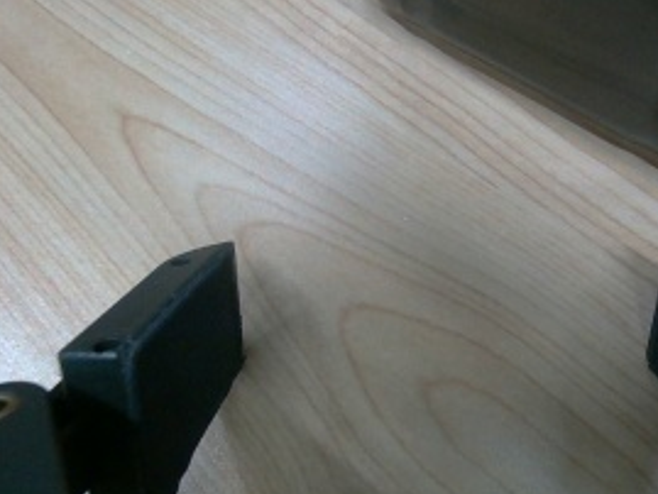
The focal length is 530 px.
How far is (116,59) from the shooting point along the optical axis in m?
0.148

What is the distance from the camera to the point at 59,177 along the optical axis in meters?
0.131

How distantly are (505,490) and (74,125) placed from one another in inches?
4.97

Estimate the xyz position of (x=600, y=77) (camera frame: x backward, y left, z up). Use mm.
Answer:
(-111, -60, 38)

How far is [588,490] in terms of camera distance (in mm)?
86

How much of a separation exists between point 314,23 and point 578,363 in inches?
4.36

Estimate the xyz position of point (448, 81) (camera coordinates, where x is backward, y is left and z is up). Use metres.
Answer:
(-0.133, -0.031, 0.042)

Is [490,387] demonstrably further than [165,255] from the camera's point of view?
No

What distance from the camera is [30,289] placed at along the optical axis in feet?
0.385

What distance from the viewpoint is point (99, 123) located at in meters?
0.137

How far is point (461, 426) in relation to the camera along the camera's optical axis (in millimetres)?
93

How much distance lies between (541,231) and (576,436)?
1.67 inches

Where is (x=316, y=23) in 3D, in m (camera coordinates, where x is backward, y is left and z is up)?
(-0.147, 0.003, 0.061)

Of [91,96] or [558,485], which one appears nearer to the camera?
[558,485]

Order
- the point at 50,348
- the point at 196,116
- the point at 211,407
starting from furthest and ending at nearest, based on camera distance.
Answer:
the point at 196,116
the point at 50,348
the point at 211,407

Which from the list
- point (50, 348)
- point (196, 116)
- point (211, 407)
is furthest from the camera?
point (196, 116)

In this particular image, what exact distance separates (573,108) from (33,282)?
127 millimetres

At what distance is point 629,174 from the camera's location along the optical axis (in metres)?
0.114

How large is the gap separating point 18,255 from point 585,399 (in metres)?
0.119

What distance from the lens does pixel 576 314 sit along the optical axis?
10.0cm

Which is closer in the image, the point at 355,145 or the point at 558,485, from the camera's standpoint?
the point at 558,485

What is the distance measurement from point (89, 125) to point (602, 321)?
126mm

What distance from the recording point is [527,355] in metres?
0.098
